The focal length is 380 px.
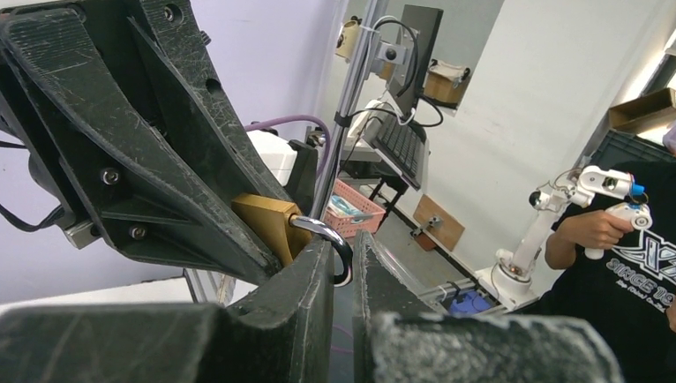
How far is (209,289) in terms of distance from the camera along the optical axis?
85.9 cm

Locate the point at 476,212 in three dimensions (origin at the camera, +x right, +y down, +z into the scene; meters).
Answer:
(0.954, 0.143, 2.593)

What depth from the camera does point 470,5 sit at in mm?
2589

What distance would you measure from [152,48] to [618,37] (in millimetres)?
2396

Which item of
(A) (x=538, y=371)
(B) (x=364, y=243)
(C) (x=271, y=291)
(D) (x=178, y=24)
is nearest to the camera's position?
(A) (x=538, y=371)

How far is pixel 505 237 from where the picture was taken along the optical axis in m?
2.420

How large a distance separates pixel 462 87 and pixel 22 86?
112.01 inches

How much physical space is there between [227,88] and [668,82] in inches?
88.82

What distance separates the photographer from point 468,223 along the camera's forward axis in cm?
265.0

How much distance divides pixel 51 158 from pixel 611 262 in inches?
46.36

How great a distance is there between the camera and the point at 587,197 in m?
0.859

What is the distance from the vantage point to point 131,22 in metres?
0.151

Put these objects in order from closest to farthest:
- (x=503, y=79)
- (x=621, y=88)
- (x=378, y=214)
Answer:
(x=378, y=214), (x=621, y=88), (x=503, y=79)

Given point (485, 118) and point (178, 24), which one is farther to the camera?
point (485, 118)

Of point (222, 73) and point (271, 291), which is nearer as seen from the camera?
point (271, 291)

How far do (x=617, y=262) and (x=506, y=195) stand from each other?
4.941 feet

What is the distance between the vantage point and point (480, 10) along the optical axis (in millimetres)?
2528

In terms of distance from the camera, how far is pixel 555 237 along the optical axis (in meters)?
1.003

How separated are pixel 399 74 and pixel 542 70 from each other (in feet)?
5.885

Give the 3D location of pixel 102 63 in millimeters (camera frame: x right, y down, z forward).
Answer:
(-81, -44, 135)

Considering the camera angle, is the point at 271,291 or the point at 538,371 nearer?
the point at 538,371

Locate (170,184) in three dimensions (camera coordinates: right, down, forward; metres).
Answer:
(-0.060, -0.002, 0.140)

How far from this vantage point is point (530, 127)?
2.261 metres
